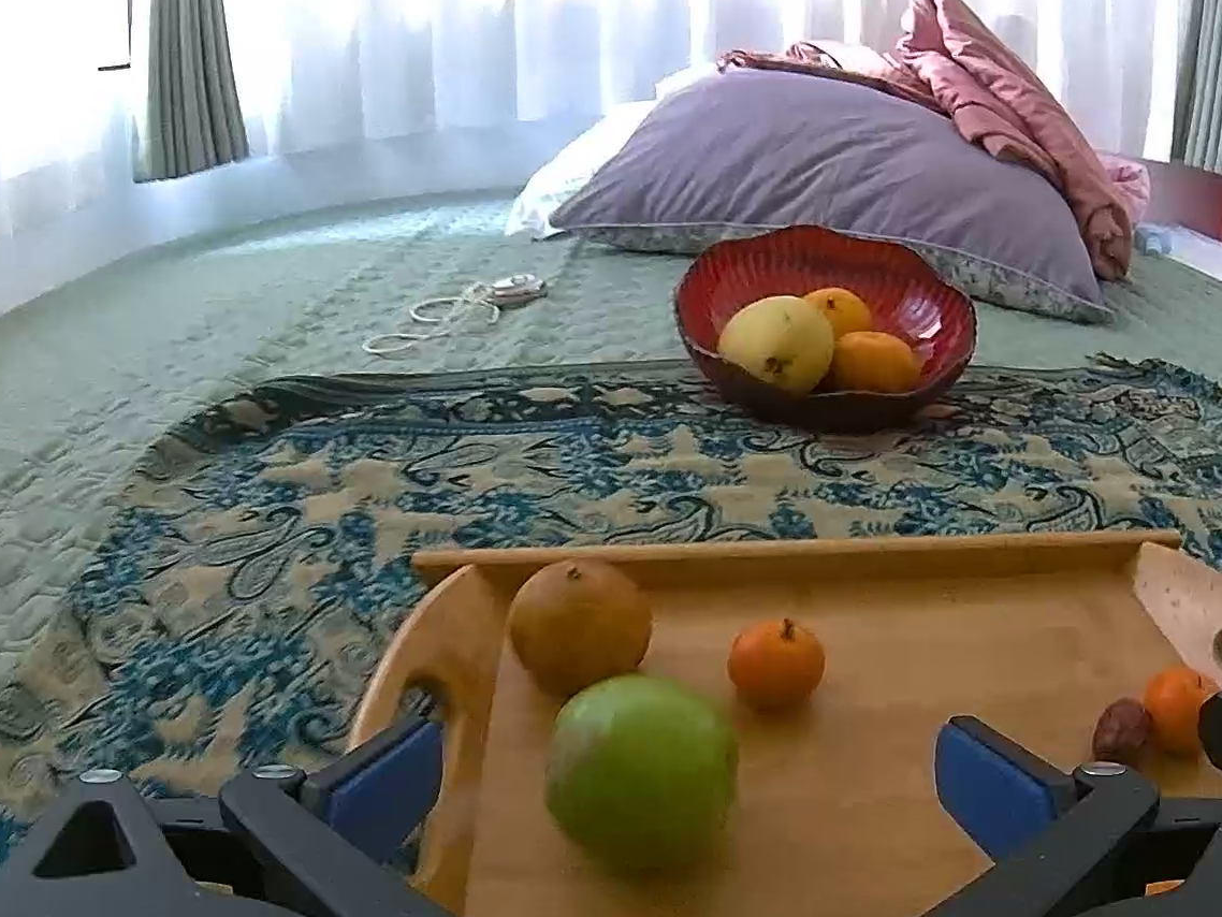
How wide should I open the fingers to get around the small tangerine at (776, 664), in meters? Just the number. 0.04
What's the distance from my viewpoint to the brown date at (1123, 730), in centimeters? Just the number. 25
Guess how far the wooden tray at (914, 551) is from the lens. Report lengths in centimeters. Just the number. 35
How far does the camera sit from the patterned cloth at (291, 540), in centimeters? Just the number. 38
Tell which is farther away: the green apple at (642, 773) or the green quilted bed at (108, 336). green quilted bed
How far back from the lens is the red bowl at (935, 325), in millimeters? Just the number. 560
